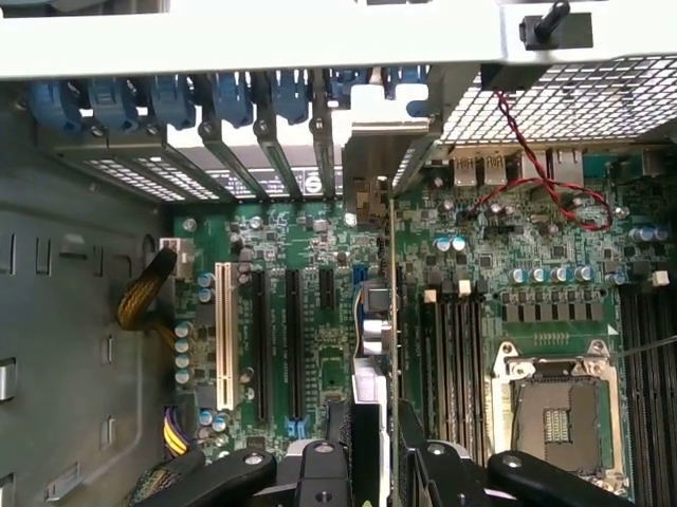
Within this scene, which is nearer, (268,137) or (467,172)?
(268,137)

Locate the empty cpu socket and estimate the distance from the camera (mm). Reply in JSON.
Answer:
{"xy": [554, 412], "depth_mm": 250}

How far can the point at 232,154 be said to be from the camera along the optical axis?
0.562ft

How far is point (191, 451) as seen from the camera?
0.199m

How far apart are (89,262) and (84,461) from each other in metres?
0.086

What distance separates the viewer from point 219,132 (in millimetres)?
153

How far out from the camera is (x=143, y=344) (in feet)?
0.759

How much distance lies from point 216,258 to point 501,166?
182 millimetres

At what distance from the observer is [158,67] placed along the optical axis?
0.361 ft

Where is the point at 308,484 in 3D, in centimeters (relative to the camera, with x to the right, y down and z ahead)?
(-0.6, 4.5, 8.2)

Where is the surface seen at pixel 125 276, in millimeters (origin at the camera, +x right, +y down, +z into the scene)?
(-111, 9, 217)

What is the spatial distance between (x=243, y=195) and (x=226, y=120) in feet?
0.340

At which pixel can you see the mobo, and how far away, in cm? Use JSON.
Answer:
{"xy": [317, 248], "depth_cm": 26.0}

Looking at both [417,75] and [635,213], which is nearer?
[417,75]

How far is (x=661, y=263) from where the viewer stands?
0.252 meters

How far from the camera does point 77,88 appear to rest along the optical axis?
14.4 cm

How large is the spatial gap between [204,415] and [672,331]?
0.287m

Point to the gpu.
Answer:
(376, 318)

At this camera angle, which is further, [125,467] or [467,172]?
[467,172]

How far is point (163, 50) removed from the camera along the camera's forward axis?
11.0cm
